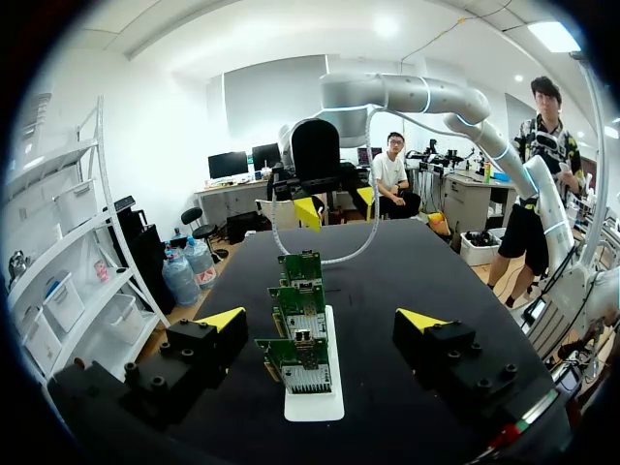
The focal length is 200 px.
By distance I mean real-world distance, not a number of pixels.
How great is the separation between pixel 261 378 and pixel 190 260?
1.604 metres

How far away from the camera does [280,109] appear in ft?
8.279

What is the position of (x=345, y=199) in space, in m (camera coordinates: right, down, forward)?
(0.340, -0.502, 2.660)

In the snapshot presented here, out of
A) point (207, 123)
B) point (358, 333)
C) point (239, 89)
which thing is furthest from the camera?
point (207, 123)

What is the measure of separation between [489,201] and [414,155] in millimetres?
1094

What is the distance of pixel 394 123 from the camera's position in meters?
2.535

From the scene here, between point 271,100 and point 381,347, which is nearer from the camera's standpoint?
point 381,347

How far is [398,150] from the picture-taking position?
1.827m

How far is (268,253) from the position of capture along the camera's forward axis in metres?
0.618

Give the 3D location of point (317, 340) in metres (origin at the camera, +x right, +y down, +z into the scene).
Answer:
(-0.002, 0.090, 0.161)

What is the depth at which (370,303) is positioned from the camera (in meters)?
0.389

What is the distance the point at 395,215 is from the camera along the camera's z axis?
2.015m

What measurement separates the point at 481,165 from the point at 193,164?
408.2 centimetres

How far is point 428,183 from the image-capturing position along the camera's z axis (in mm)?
2196

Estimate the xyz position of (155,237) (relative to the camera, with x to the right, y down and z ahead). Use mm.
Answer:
(-1344, 7, 1273)

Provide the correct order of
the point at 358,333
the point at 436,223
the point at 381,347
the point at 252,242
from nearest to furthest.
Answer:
1. the point at 381,347
2. the point at 358,333
3. the point at 252,242
4. the point at 436,223

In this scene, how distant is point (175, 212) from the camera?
77.93 inches

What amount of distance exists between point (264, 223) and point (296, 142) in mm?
2662

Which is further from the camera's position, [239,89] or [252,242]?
[239,89]

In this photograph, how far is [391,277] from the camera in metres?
0.455

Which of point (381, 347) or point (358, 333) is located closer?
point (381, 347)

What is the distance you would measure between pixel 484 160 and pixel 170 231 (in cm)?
412.5

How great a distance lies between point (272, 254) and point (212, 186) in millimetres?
2376
